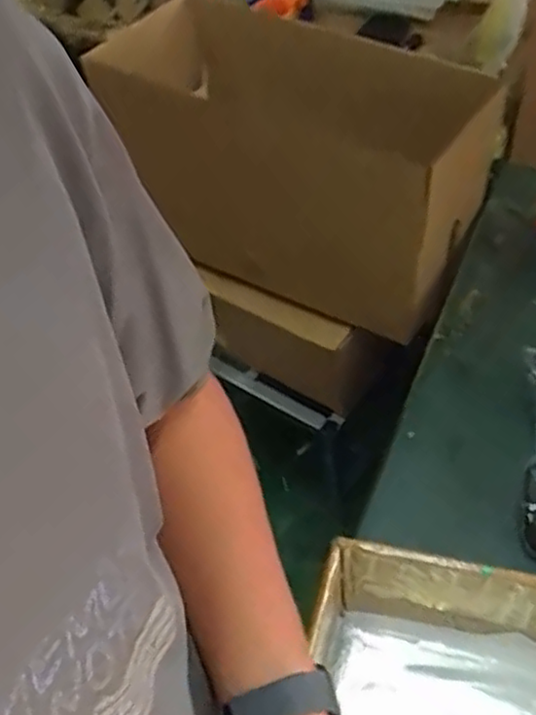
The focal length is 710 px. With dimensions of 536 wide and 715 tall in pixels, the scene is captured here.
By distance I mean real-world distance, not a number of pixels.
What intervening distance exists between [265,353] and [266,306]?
0.113 metres

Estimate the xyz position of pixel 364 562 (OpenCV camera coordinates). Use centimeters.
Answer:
(8.4, 17.8, 60.1)

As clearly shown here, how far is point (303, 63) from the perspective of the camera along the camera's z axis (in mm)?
1184

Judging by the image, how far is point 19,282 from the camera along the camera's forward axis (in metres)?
0.265

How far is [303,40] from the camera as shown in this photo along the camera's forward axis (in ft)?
3.898

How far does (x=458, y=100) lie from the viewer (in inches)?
37.04

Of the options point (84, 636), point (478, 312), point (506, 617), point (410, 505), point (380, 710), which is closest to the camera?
point (84, 636)

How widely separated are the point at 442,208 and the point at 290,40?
42.5 centimetres

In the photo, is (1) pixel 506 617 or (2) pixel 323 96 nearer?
(1) pixel 506 617

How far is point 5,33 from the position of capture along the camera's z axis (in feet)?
0.803

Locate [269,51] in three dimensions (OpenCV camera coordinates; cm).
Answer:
(0.6, -51.5, 122.7)

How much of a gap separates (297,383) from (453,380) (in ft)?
1.265

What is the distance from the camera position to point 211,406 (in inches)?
17.82

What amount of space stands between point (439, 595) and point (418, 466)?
25.6 cm

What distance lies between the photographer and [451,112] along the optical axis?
3.111 ft

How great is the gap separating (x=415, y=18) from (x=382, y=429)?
0.808 meters

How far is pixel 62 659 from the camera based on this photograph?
238 mm

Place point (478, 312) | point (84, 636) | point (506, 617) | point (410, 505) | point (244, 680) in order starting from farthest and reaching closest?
point (478, 312) → point (410, 505) → point (506, 617) → point (244, 680) → point (84, 636)

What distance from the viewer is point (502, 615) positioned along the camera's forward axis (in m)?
0.615

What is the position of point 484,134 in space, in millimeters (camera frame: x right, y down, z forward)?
(321, -328, 1037)

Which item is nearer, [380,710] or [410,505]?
[380,710]

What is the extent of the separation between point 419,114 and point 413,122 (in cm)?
1.3

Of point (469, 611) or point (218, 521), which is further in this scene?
point (469, 611)
